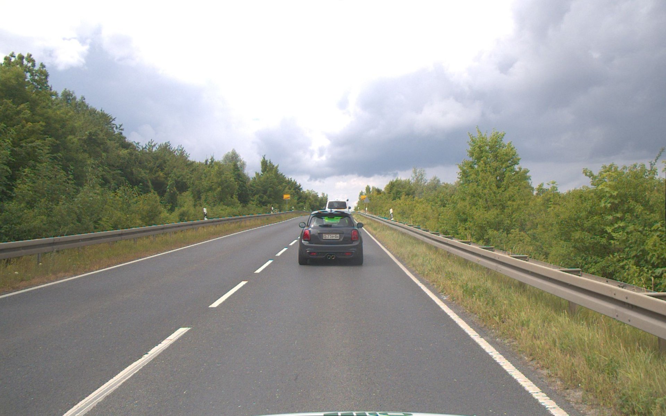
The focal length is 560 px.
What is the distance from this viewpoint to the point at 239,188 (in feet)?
192

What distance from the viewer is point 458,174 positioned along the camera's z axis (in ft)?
72.4

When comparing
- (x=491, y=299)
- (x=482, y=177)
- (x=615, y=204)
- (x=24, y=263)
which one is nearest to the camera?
(x=491, y=299)

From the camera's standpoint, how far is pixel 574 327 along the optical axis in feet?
19.9

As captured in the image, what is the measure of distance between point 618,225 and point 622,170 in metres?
1.35

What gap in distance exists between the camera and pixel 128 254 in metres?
15.9

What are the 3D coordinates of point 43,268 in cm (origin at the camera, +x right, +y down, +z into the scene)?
(-667, 137, 1266)

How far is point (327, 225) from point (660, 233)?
25.8ft

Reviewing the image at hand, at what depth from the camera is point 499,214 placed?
1769 cm

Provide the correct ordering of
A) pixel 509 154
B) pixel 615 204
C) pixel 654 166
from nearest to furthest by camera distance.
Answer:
pixel 615 204, pixel 654 166, pixel 509 154

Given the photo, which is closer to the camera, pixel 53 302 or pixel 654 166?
pixel 53 302

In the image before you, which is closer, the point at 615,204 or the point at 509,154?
the point at 615,204

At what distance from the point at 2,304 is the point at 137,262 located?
643 centimetres

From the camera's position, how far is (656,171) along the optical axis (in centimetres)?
1004

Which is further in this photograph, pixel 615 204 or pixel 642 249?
pixel 615 204

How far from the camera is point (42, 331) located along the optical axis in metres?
6.80

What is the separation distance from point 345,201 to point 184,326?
115 feet

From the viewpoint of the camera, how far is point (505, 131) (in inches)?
857

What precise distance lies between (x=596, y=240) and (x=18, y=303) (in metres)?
9.57

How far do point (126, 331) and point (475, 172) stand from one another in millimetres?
16490

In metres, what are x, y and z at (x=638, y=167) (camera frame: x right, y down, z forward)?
(5.34, -0.64, 9.96)

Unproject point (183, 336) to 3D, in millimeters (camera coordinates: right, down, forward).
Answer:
(-1840, 1487, 6640)

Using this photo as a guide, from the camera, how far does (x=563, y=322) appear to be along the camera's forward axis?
6.50m
